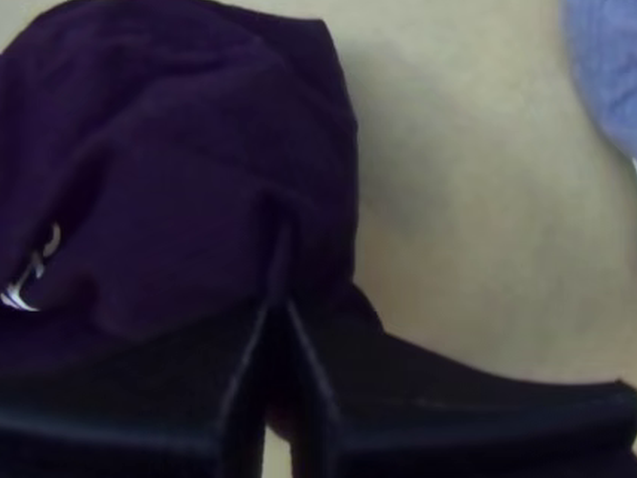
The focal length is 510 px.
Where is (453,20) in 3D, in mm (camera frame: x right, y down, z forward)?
(71, -111, 240)

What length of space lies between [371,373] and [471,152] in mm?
193

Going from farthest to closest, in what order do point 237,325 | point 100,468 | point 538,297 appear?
point 538,297
point 237,325
point 100,468

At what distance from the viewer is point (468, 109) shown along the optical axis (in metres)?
0.234

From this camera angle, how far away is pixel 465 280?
22.5 centimetres

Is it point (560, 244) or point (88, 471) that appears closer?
point (88, 471)

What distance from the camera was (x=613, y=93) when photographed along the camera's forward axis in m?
0.204

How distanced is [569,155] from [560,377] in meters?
0.106

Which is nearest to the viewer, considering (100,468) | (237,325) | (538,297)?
(100,468)

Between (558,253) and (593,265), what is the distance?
20 mm

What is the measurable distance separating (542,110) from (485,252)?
7.7 centimetres

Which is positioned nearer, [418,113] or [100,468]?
[100,468]

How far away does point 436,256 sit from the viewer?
8.94 inches

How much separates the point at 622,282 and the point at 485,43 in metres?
0.138

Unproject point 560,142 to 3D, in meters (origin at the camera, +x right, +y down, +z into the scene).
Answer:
(0.120, -0.044, 0.229)

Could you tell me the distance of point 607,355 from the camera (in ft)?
0.708

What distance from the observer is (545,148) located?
0.230 meters

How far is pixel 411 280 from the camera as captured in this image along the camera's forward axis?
0.744 ft

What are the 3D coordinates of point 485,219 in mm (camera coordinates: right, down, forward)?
(77, -8, 228)

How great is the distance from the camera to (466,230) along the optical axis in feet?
0.747

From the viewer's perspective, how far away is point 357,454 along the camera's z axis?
0.039m

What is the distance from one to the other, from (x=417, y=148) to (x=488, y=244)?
0.184 ft

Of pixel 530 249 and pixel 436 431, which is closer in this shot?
pixel 436 431
